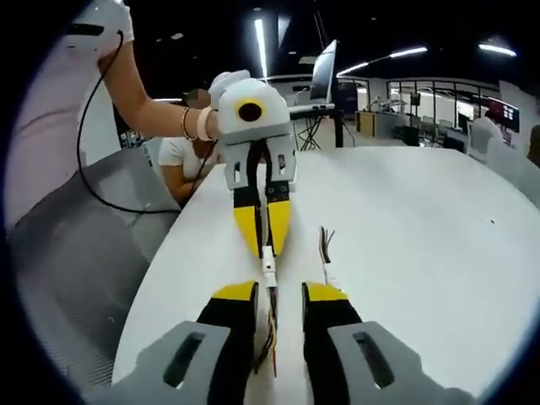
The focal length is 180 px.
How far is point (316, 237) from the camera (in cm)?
21.6
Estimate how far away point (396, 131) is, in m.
3.84
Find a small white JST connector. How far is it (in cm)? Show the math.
Position in the image: (268, 261)
Edges: (267, 245), (270, 287)
Apparent size = √((270 - 267)² + (287 - 245)²) = 42 px
Real size ≈ 3.7 cm
Distance from the camera = focal length · real size / apparent size = 180 · 3.7 / 42 = 15.9 cm
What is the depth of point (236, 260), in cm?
19.9
